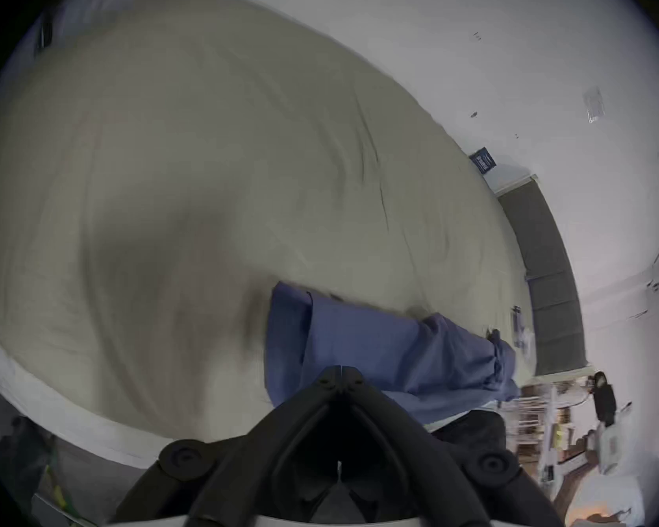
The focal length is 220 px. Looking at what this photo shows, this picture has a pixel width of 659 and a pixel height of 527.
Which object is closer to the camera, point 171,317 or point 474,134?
point 171,317

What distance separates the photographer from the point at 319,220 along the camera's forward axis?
221 millimetres

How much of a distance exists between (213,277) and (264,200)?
0.08m

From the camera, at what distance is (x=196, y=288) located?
14.1 centimetres

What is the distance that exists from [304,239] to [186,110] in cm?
19.6

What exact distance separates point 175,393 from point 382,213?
0.953ft

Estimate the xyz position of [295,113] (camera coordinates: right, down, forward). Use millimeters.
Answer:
(-48, -200, 255)

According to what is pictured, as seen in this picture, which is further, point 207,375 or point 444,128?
point 444,128

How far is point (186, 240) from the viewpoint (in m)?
0.15

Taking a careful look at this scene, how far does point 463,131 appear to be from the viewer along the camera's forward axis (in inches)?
36.22

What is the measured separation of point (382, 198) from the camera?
29.7 cm

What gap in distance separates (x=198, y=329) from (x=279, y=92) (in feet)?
1.02

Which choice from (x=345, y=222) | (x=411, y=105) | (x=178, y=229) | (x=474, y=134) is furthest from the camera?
(x=474, y=134)

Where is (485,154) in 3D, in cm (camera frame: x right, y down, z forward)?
(89.5, -65.7, 99.8)

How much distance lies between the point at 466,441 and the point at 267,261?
0.55 metres

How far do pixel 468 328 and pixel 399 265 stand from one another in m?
0.22

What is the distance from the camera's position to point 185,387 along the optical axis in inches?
4.48

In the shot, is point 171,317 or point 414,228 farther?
point 414,228

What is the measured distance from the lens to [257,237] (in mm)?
180

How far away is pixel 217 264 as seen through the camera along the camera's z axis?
0.15 meters

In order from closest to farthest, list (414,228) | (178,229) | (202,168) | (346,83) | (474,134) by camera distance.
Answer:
(178,229) → (202,168) → (414,228) → (346,83) → (474,134)

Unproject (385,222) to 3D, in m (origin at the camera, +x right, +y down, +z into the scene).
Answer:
(0.072, -0.054, 0.283)

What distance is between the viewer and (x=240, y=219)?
0.577 feet
